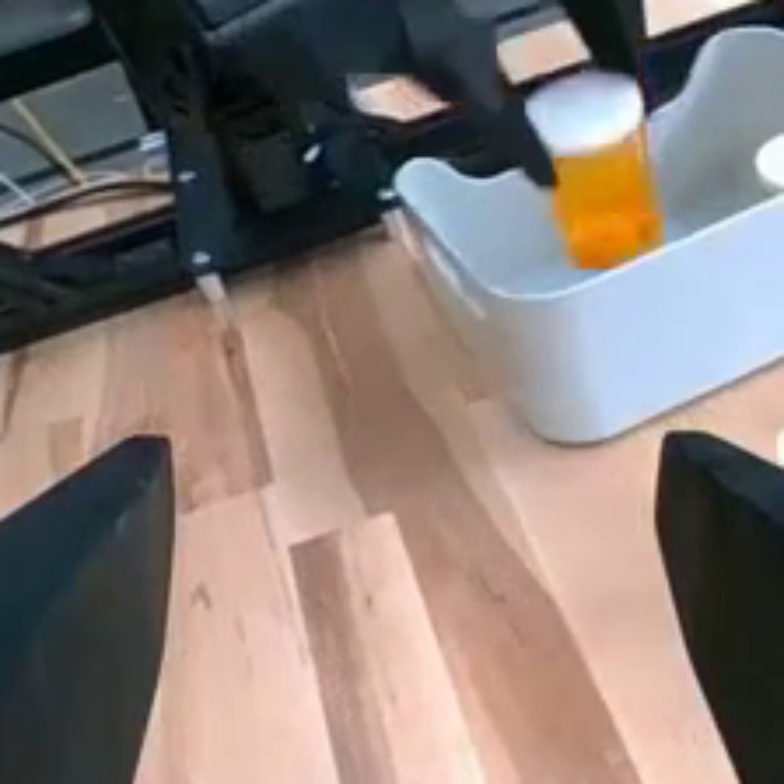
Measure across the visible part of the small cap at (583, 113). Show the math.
Real span ≈ 4.1 cm
Opposite edges: (535, 129), (642, 94)
Span in pixels = √((642 − 535)² + (129 − 94)²) = 113 px
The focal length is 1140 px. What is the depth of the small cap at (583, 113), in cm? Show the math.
Depth = focal length × real span ÷ span in pixels = 1140 × 4.1 ÷ 113 = 41.4 cm
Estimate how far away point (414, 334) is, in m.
0.539
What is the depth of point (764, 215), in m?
0.406
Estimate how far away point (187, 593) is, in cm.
44.1
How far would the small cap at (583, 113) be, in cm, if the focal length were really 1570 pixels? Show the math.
Depth = focal length × real span ÷ span in pixels = 1570 × 4.1 ÷ 113 = 57.0 cm
